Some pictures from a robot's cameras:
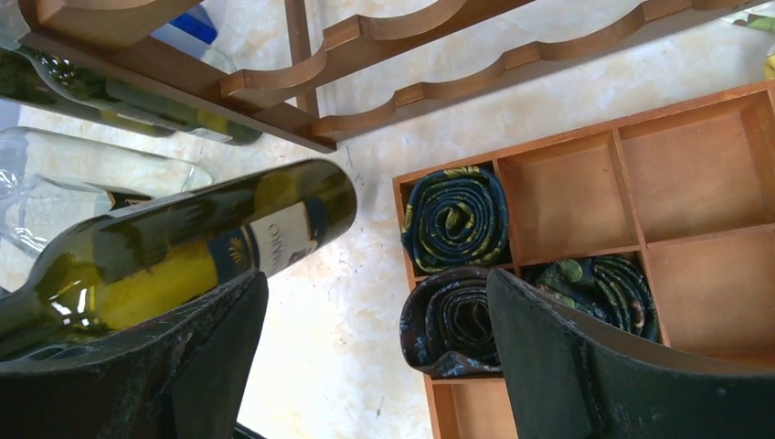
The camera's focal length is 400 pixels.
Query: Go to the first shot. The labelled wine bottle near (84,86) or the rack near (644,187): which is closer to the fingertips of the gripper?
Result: the rack
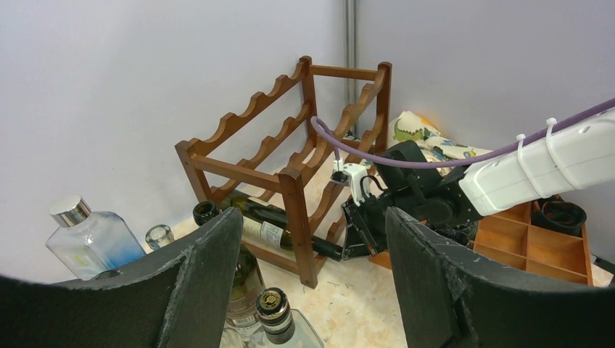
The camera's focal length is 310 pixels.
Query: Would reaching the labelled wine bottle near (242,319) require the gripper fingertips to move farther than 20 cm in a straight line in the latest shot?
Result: yes
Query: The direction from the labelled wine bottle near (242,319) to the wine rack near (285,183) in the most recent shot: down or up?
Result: up
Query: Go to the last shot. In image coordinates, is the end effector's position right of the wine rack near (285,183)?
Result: yes
